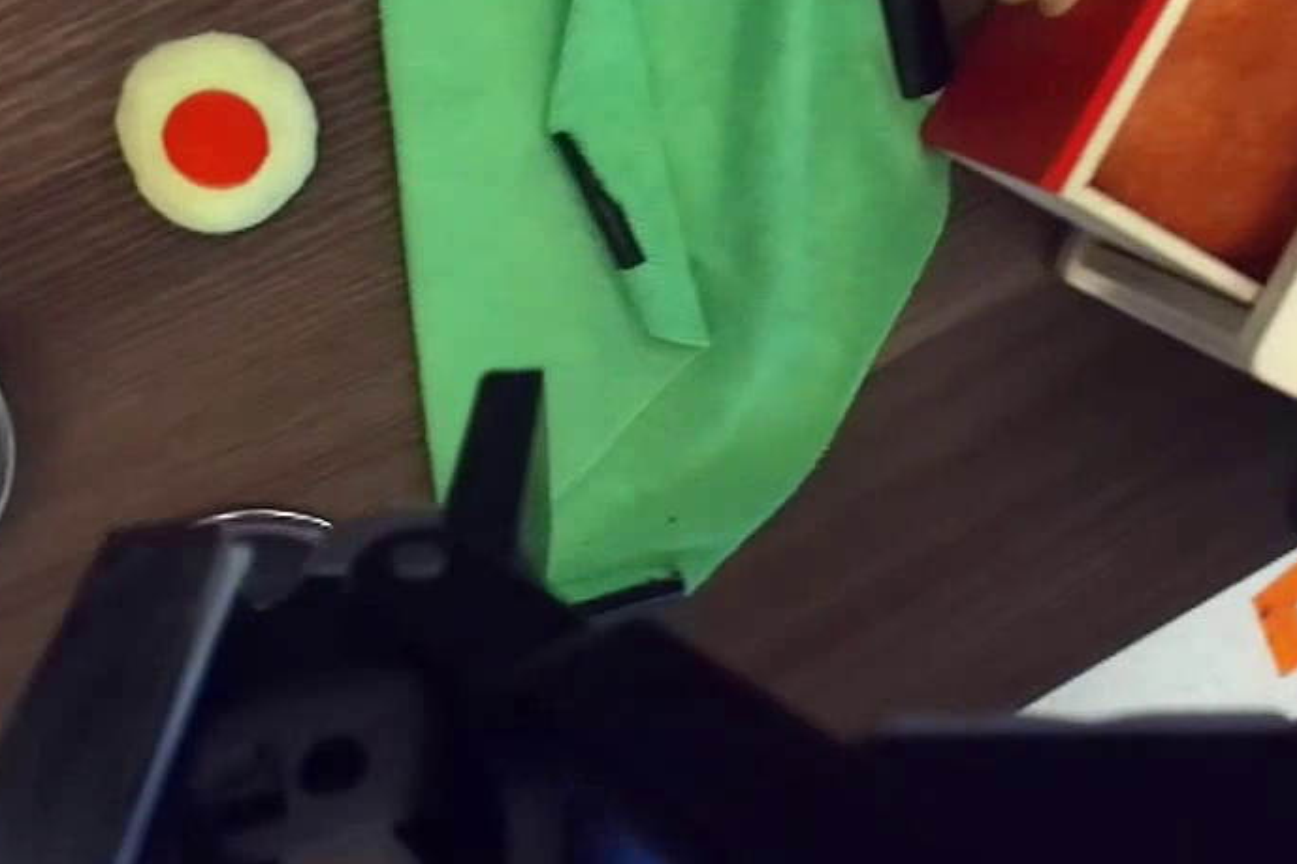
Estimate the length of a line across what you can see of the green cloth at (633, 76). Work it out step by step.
Actual size ≈ 15.7 cm
Endpoints: (388, 100), (890, 51)
Apparent size = √((890 − 388)² + (100 − 51)²) = 504 px
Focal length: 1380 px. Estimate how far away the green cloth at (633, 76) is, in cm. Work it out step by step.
Distance = focal length × actual size / apparent size = 1380 × 15.7 / 504 = 43.0 cm
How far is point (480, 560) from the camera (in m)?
0.114
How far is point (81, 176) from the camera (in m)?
0.393
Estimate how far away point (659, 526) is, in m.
0.462
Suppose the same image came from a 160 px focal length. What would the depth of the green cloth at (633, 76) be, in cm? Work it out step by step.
Distance = focal length × actual size / apparent size = 160 × 15.7 / 504 = 5.0 cm
